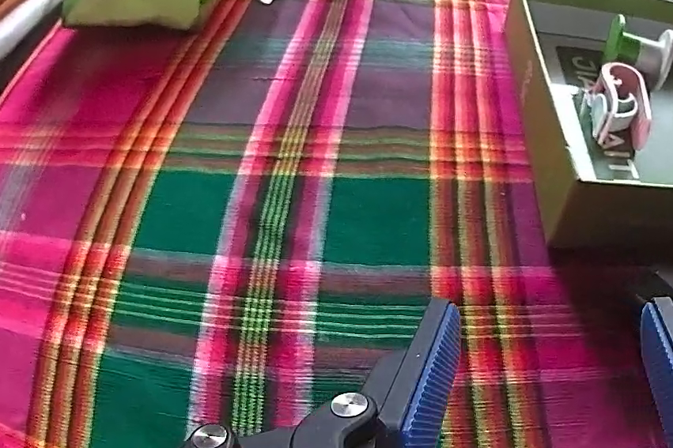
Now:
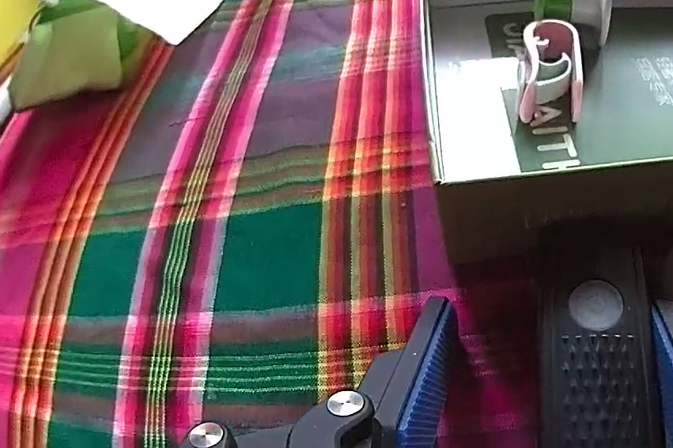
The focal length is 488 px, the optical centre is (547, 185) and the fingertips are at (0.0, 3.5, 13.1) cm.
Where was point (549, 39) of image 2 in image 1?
[622, 80]
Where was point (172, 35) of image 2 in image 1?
out of view
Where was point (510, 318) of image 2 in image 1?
[597, 296]
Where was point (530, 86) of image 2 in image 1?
[610, 116]
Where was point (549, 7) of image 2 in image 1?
[621, 52]
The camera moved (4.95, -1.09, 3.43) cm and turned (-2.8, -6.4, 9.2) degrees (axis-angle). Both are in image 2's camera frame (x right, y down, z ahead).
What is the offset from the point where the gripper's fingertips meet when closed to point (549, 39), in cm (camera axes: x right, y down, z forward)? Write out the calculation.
Same point in image 1: (622, 80)
Lens distortion: small
With the camera's turn undone = (622, 80) rotated by (2.8, 6.4, -9.2) degrees = (660, 37)
Disparity in x = 660 - 549 = 111 px
Pixels from centre = 660 - 547 = 113 px
Depth = (focal length · move right - pixels from centre · move ahead) / disparity = (488 · 4.95 - 113 · 3.43) / 111 = (2415.6 - 387.59) / 111 = 2028.01 / 111 = 18.3 cm
Right of the camera = (x - centre x) · depth / focal length = (549 - 547) · 18.3 / 488 = 0.1 cm
Down from the camera = (y - centre y) · depth / focal length = (39 - 185) · 18.3 / 488 = -5.5 cm
From the fingertips = (right, down, depth) - fingertips = (0.1, -5.5, 18.3) - (0.0, 3.5, 13.1) = (0.1, -9.0, 5.2) cm
Between the fingers? no
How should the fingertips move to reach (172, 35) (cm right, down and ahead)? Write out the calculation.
Same point in image 1: out of view, so can't triangulate
Depth by eye ≈ 17.7 cm
Right of the camera ≈ -18.3 cm
Down from the camera ≈ -7.3 cm
From the fingertips = (right, down, depth) - fingertips = (-18.3, -7.3, 17.7) - (0.0, 3.5, 13.1) = (-18.3, -10.8, 4.6) cm
Between the fingers? no
